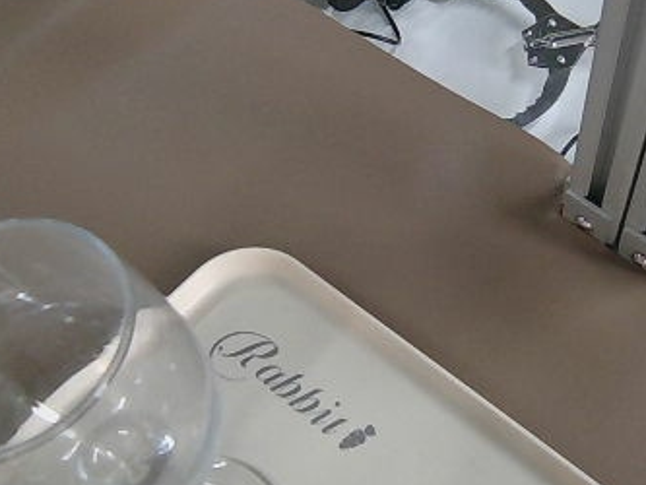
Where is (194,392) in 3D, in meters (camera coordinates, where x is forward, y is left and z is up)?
(0.249, 0.034, -0.041)

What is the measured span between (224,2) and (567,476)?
34.7 centimetres

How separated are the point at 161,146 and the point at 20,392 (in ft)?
0.89

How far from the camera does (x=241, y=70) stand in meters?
0.52

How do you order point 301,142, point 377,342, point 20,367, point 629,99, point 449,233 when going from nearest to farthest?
point 20,367
point 629,99
point 377,342
point 449,233
point 301,142

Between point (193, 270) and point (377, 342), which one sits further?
point (193, 270)

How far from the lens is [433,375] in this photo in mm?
400

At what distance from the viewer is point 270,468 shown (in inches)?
15.54

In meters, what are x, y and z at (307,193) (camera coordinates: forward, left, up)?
(0.471, 0.008, 0.026)

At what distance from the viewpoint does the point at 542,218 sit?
17.41 inches

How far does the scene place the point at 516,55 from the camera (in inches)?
24.84

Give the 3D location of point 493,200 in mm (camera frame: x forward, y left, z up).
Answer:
(452, -87, 21)

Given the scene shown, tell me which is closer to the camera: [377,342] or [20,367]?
[20,367]

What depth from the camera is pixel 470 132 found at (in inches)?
18.77

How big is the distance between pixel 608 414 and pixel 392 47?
35.1 centimetres

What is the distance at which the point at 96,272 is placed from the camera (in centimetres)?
23.4

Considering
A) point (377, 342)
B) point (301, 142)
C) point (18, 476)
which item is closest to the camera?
point (18, 476)

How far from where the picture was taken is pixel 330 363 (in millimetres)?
416

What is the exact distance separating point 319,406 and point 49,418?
0.570 feet

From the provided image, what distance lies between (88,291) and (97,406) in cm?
3.6

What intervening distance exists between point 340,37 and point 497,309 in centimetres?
19.9

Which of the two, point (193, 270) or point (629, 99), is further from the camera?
point (193, 270)

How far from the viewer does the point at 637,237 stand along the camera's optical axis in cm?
40.4
